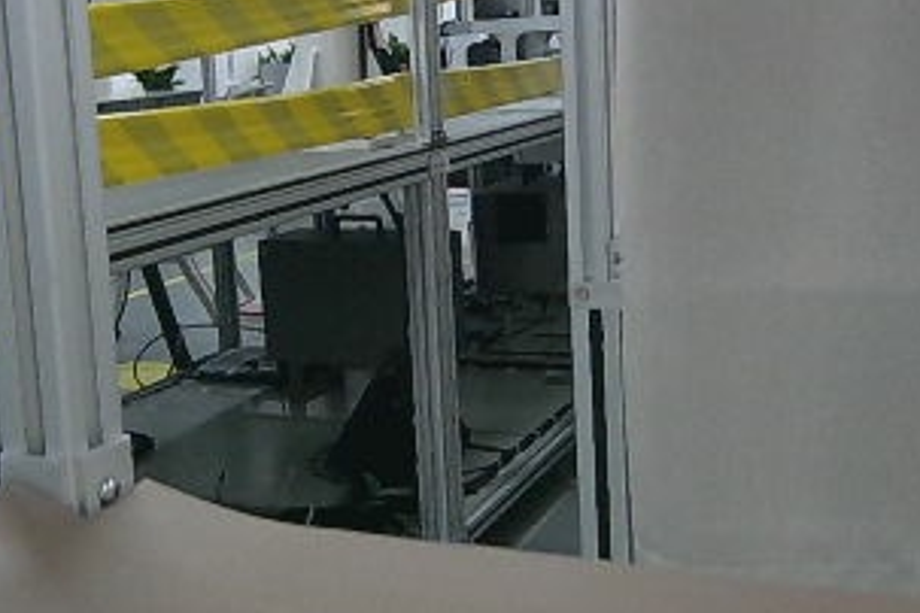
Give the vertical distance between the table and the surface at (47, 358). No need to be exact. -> 0.07 metres.
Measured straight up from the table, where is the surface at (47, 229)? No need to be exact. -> 0.11 metres.
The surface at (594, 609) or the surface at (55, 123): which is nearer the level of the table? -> The surface at (594, 609).
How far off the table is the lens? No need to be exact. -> 0.18 metres.
